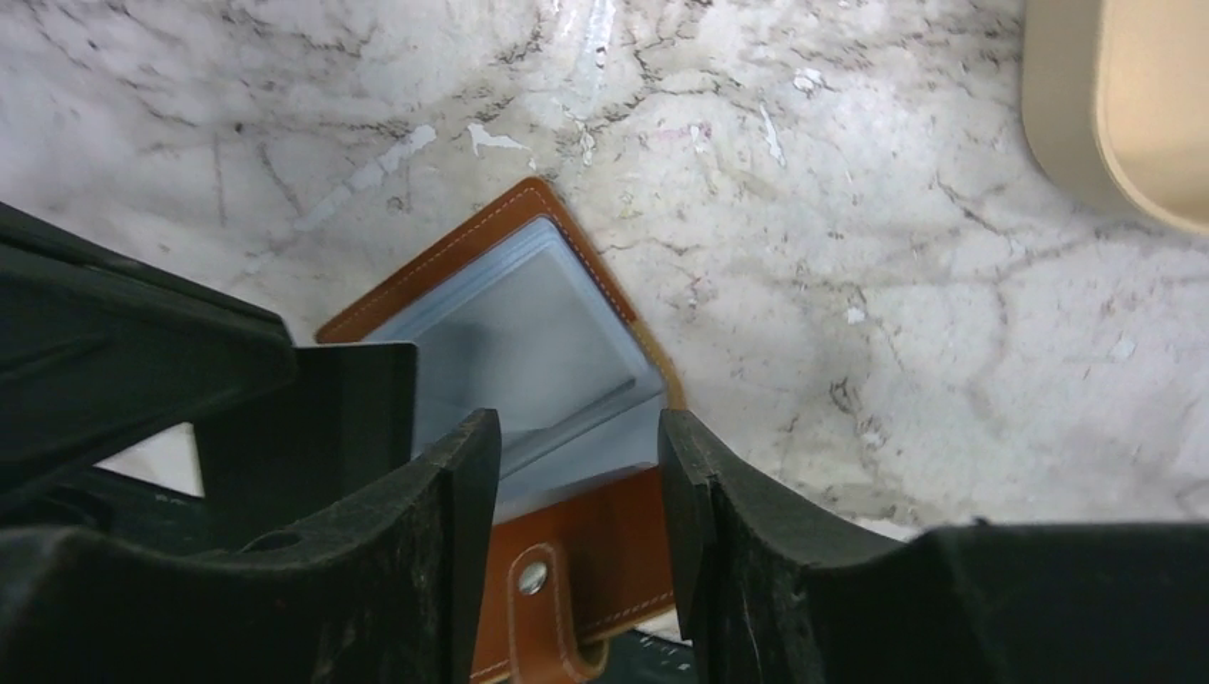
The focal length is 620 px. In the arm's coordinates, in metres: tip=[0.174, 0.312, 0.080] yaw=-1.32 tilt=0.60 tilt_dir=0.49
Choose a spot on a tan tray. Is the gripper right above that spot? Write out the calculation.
Tan tray: at (1122, 91)
Where the gripper would land: (618, 344)
Error right in the picture ≈ 0.140 m
Error up in the picture ≈ 0.078 m
Picture right, in the arm's axes = (cos(yaw), sin(yaw)) = (cos(-1.32), sin(-1.32)) = (0.248, -0.969)
Picture up, in the arm's axes = (-sin(yaw), cos(yaw)) = (0.969, 0.248)
Move = error right × picture right + error up × picture up = 0.140 × (0.248, -0.969) + 0.078 × (0.969, 0.248) = (0.110, -0.116) m
New position = tip + move = (0.174, 0.312) + (0.110, -0.116) = (0.284, 0.196) m
Length of the move = √(0.110² + (-0.116)²) = 0.160 m
Lined up (within 0.02 m)? 0.160 ≥ 0.02, so no
